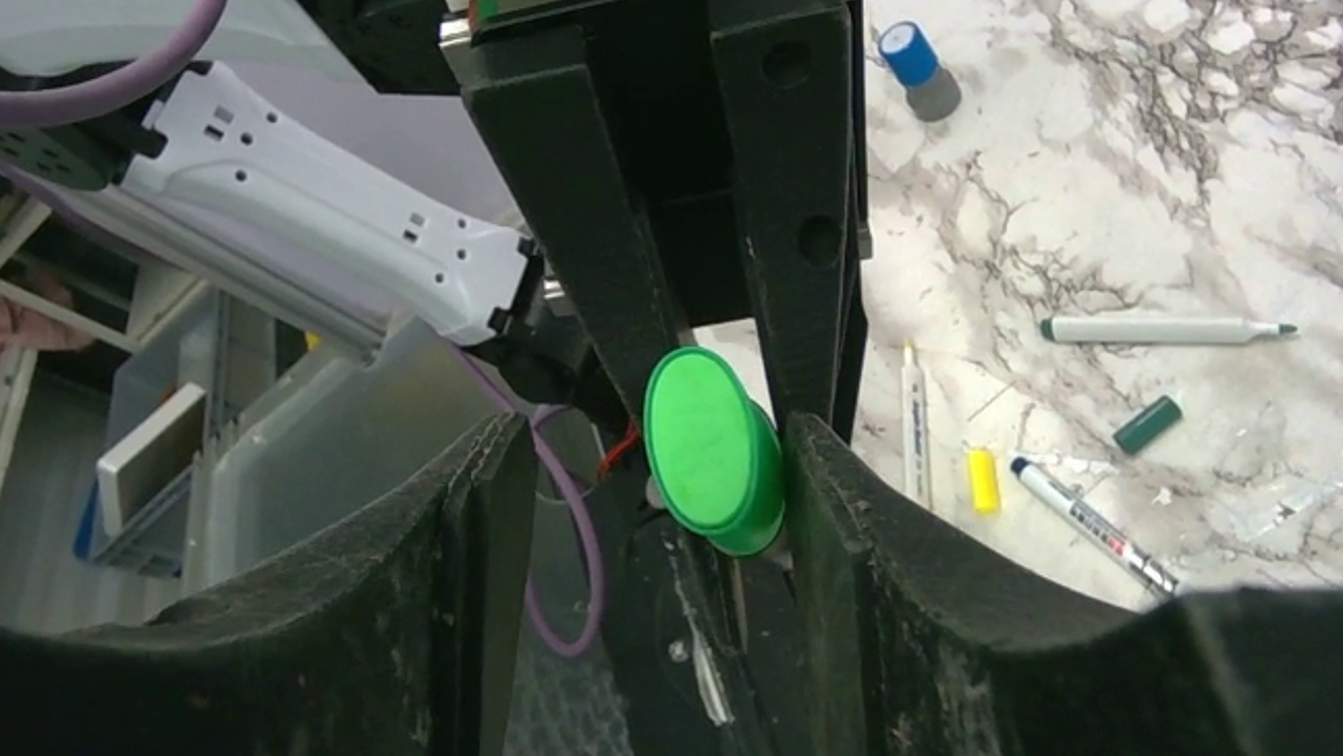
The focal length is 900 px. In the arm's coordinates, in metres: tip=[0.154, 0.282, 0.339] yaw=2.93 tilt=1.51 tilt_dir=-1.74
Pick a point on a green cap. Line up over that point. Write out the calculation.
Green cap: pixel (710, 428)
Going straight down, the gripper lands at: (1134, 743)
Offset right in the picture ≈ 0.016 m, after correcting for the viewing angle (in raw pixels, the point is left of the landing spot)
Offset up in the picture ≈ -0.010 m, after correcting for the viewing angle (in raw pixels, the point is above the landing spot)
Picture right, in the arm's axes = (cos(yaw), sin(yaw)) = (cos(2.93), sin(2.93)) = (-0.978, 0.210)
Picture up, in the arm's axes = (-sin(yaw), cos(yaw)) = (-0.210, -0.978)
Move = offset right × picture right + offset up × picture up = 0.016 × (-0.978, 0.210) + (-0.010) × (-0.210, -0.978) = (-0.014, 0.013) m
New position = tip + move = (0.154, 0.282) + (-0.014, 0.013) = (0.140, 0.295) m
Distance to move = √((-0.014)² + 0.013²) = 0.019 m
Lined up to begin with (within 0.02 m)? 0.019 < 0.02, so yes
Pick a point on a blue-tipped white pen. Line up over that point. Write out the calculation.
Blue-tipped white pen: pixel (1144, 568)
Going straight down, the gripper lands at: (1134, 743)
Offset right in the picture ≈ 0.024 m
Offset up in the picture ≈ 0.066 m
Picture right, in the arm's axes = (cos(yaw), sin(yaw)) = (cos(2.93), sin(2.93)) = (-0.978, 0.210)
Picture up, in the arm's axes = (-sin(yaw), cos(yaw)) = (-0.210, -0.978)
Move = offset right × picture right + offset up × picture up = 0.024 × (-0.978, 0.210) + 0.066 × (-0.210, -0.978) = (-0.037, -0.060) m
New position = tip + move = (0.154, 0.282) + (-0.037, -0.060) = (0.117, 0.222) m
Distance to move = √((-0.037)² + (-0.060)²) = 0.070 m
Lined up to begin with (within 0.02 m)? 0.070 ≥ 0.02, so no
